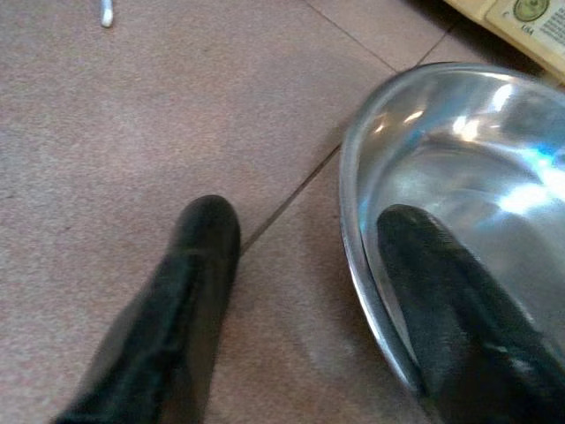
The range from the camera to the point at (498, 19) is 25 centimetres.
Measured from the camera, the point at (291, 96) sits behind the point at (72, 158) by 5 centimetres.
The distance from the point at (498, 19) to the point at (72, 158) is 28 centimetres.
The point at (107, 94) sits 13 centimetres from the camera.
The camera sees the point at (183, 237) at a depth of 9 centimetres.
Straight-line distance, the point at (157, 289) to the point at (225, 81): 11 centimetres.
